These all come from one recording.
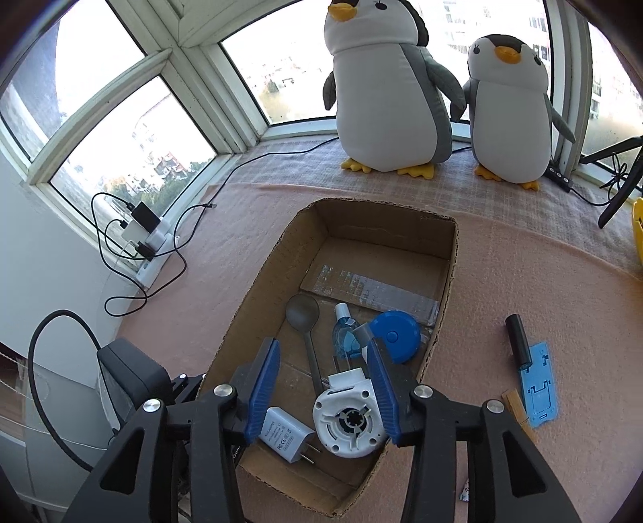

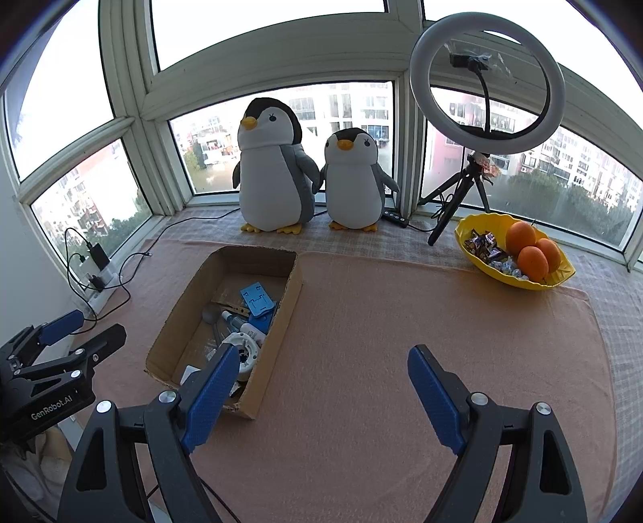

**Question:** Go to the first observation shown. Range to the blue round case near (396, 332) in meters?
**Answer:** 0.209

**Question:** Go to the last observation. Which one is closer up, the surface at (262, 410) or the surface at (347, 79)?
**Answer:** surface at (262, 410)

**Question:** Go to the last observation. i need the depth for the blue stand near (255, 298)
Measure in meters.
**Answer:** 0.392

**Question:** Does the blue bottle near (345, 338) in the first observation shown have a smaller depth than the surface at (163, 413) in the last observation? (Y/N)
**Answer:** N

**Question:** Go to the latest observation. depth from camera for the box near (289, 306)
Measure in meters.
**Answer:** 0.371

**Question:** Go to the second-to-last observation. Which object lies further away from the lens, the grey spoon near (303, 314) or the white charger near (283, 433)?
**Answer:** grey spoon

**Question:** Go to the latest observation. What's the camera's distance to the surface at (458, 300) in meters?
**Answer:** 0.374

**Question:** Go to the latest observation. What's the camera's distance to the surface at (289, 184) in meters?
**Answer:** 0.483

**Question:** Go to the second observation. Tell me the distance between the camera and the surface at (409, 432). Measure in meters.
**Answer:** 0.248

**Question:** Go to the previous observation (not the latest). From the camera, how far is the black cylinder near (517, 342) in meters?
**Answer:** 0.161

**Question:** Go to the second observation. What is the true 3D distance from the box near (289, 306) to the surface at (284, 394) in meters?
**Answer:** 0.132

